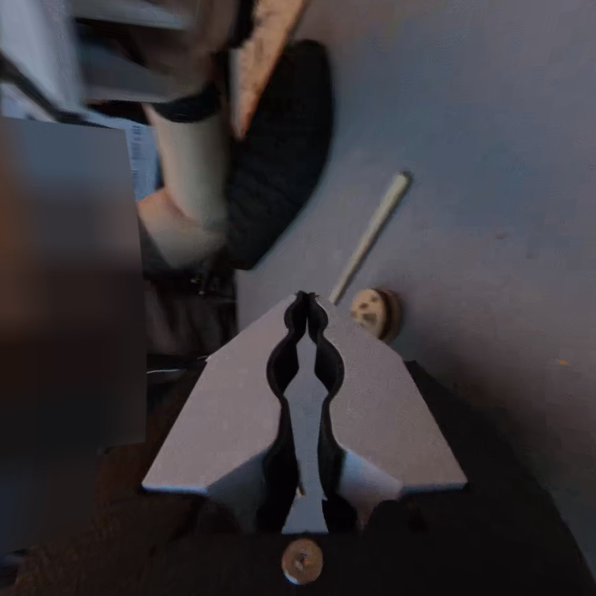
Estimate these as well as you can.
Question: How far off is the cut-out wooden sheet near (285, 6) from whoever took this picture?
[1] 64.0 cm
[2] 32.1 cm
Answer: 2

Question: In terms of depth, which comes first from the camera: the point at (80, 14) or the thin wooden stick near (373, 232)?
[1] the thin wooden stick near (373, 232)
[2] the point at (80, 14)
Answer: 2

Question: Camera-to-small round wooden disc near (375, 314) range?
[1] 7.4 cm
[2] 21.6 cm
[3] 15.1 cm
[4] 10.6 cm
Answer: 3

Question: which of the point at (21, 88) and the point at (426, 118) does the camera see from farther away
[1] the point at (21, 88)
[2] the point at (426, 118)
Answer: 2

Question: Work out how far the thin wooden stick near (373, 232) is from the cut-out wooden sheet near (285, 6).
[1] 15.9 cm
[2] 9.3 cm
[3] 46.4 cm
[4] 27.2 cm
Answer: 4

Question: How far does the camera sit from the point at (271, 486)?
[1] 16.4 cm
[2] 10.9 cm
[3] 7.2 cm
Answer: 3

